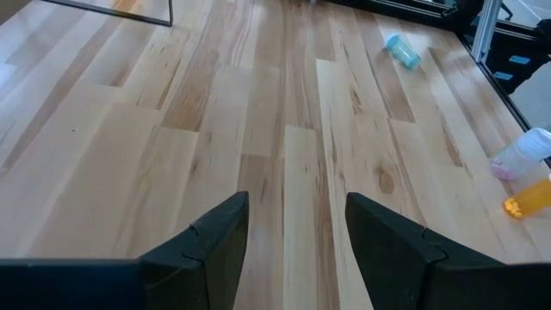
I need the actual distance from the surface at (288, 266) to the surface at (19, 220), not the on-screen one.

20.5 cm

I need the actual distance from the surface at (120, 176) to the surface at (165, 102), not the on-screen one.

9.6 cm

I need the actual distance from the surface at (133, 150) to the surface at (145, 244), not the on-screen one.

9.1 cm

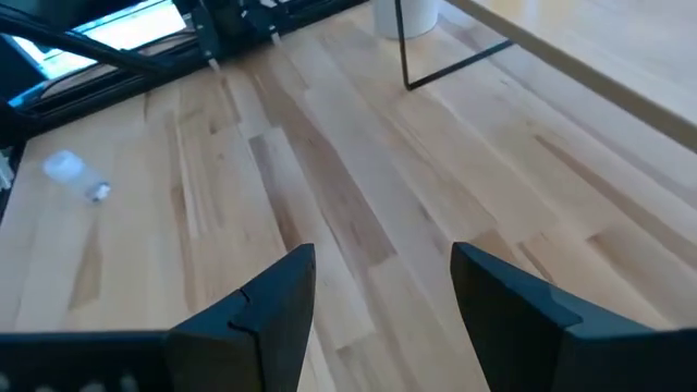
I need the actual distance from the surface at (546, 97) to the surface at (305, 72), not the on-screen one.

31.2 cm

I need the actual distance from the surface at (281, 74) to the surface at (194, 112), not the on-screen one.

13.5 cm

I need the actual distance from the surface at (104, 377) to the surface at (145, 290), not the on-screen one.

34.6 cm

